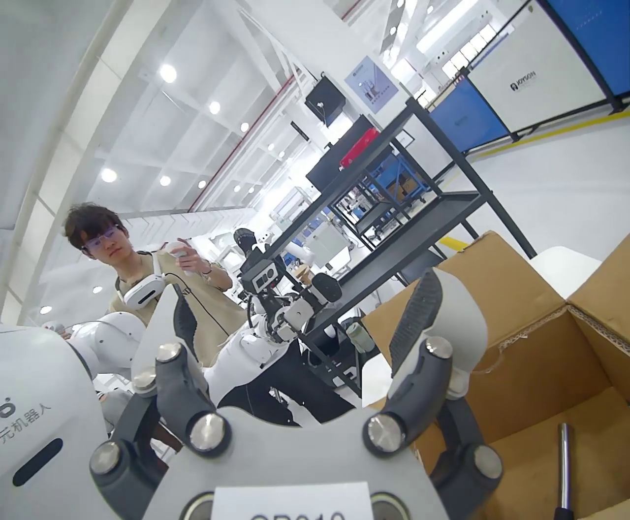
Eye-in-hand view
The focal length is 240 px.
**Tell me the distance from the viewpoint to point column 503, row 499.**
269 mm.

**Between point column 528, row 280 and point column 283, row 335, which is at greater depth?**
Point column 283, row 335.

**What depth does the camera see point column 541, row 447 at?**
281 mm.

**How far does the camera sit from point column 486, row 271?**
290 mm.

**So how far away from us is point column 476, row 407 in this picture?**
318 mm.

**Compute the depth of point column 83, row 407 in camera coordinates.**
323 mm.

